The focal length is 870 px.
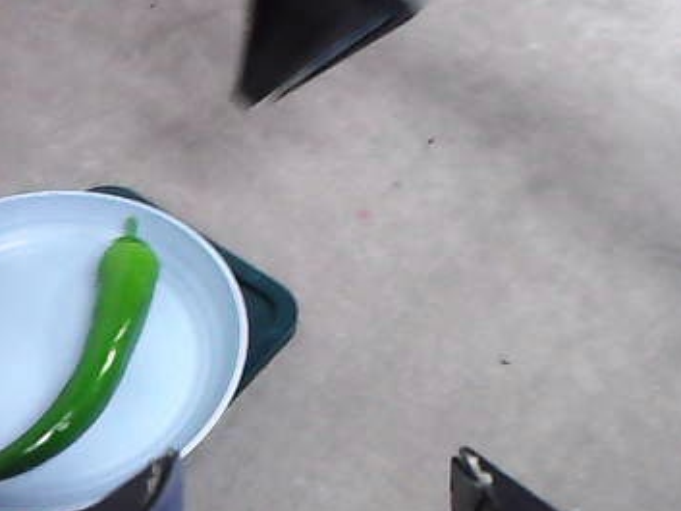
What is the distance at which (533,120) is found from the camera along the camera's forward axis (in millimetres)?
640

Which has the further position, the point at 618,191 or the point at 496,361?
the point at 618,191

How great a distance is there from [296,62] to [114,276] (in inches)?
6.35

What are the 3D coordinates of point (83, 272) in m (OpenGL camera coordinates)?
(-0.148, -0.010, -0.502)

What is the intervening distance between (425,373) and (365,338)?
3.9 centimetres

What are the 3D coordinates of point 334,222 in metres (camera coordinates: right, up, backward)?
(-0.004, 0.021, -0.556)

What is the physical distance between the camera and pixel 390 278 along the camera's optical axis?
1.739 feet

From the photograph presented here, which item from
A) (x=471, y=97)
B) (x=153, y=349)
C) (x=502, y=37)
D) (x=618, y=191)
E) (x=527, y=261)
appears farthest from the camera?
(x=502, y=37)

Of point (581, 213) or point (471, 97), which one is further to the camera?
point (471, 97)

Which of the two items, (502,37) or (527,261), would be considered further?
(502,37)

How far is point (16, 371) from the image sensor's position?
1.498 ft

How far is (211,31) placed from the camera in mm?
668

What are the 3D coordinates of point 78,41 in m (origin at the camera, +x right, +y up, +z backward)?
(-0.190, 0.155, -0.642)

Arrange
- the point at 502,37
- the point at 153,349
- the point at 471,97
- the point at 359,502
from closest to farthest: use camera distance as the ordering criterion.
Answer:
the point at 359,502, the point at 153,349, the point at 471,97, the point at 502,37

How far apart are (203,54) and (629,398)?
1.248 ft

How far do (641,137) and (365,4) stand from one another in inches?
12.81

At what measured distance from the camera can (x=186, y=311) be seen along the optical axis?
1.609 ft

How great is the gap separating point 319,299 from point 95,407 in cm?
14.5

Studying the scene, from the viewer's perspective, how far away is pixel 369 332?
0.502 meters

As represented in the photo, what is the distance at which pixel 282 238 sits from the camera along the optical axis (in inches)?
21.37

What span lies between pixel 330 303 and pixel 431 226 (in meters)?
0.092

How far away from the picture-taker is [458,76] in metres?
0.665

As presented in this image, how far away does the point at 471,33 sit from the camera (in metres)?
0.702
